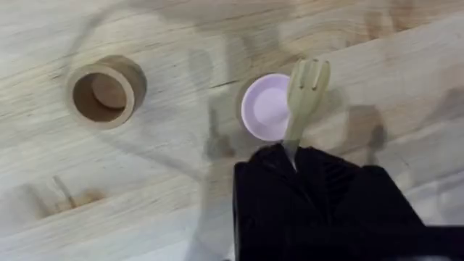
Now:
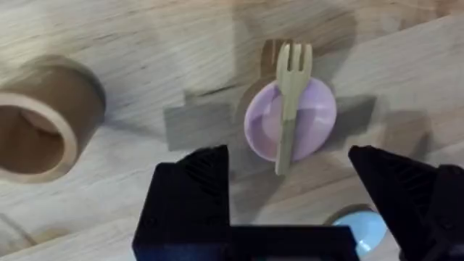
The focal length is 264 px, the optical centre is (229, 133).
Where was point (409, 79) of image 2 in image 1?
[359, 82]
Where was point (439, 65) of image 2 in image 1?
[378, 72]
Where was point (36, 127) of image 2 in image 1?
[100, 102]
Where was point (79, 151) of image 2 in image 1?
[135, 107]
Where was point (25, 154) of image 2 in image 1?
[96, 113]
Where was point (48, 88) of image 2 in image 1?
[120, 67]
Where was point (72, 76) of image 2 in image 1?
[130, 67]
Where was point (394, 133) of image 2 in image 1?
[354, 123]
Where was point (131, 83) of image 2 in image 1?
[165, 76]
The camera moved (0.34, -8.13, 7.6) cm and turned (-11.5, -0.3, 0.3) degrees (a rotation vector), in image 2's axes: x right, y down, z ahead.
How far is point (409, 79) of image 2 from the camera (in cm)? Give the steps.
In image 1: (359, 82)
Lens distortion: small
With the camera's turn undone = (359, 82) rotated by (11.5, 0.3, -0.3) degrees = (369, 23)
Parallax in y = 23 − 79 = -56 px
Pixels from centre = 23 − 133 = -110 px
Depth = (focal length × move down − pixels from centre × move ahead) ÷ parallax = (264 × (-8.13) − (-110) × 7.6) ÷ (-56) = (-2146.32 − (-836)) ÷ (-56) = -1310.32 ÷ (-56) = 23.4 cm
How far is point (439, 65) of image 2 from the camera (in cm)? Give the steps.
In image 1: (378, 72)
Lens distortion: small
With the camera's turn undone = (378, 72) rotated by (11.5, 0.3, -0.3) degrees = (390, 11)
Parallax in y = 11 − 65 = -54 px
Pixels from centre = 11 − 133 = -122 px
Depth = (focal length × move down − pixels from centre × move ahead) ÷ parallax = (264 × (-8.13) − (-122) × 7.6) ÷ (-54) = (-2146.32 − (-927.2)) ÷ (-54) = -1219.12 ÷ (-54) = 22.6 cm
